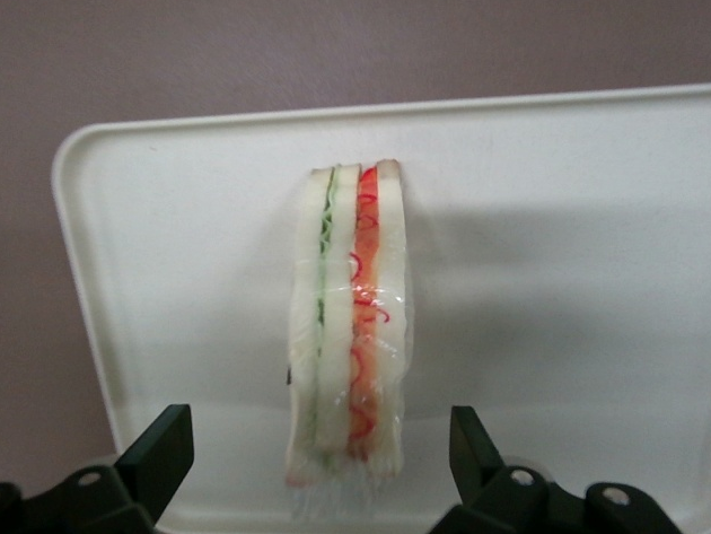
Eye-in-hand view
> From the camera, how far is the surface at (643, 233)?
Around 22.8 cm.
> From where the camera is, is the surface at (519, 496) the more distant one compared to the surface at (183, 42)? Reply YES or NO.
NO.
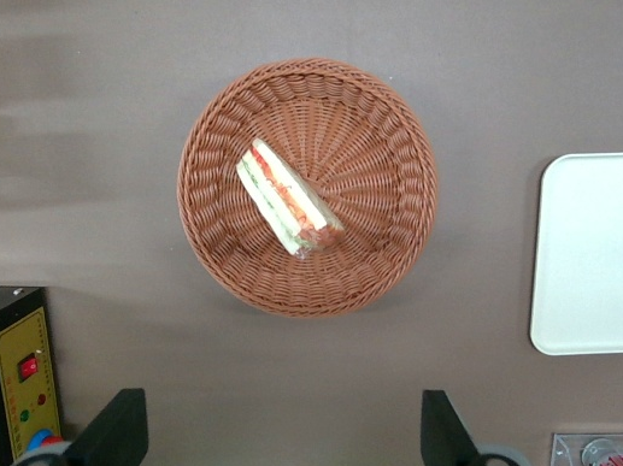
> From the camera, how far is the surface at (417, 429)?
Around 64.8 cm.
> From where the camera is, is the surface at (19, 276) the more distant one compared to the surface at (323, 64)? Reply YES or NO.
YES.
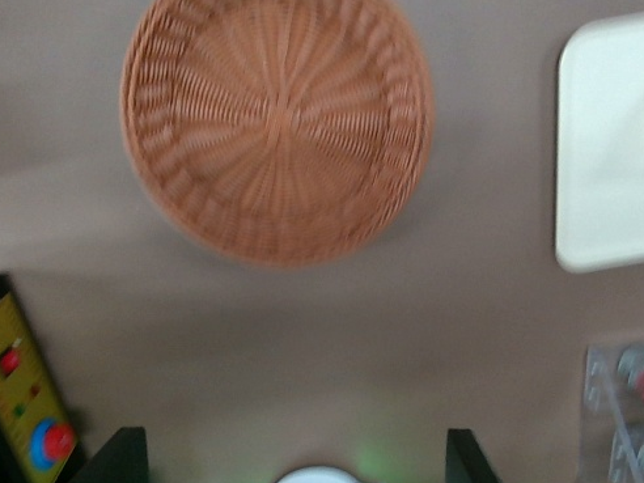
> From the camera, how far is the surface at (495, 240)?
Around 59.3 cm.
> From where the camera is, is the surface at (191, 202) the more distant one compared to the surface at (507, 454)? Reply YES or NO.
NO.
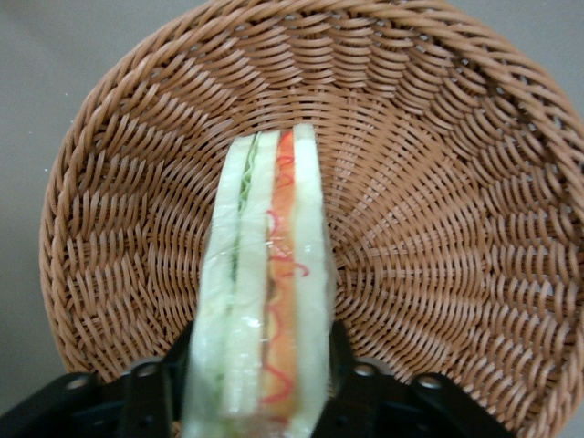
> From the camera, how far is the surface at (268, 286)?
Around 13.8 cm.
> From where the camera is, is the surface at (480, 51) the more distant one compared to the surface at (397, 387)? Reply YES or NO.
YES.
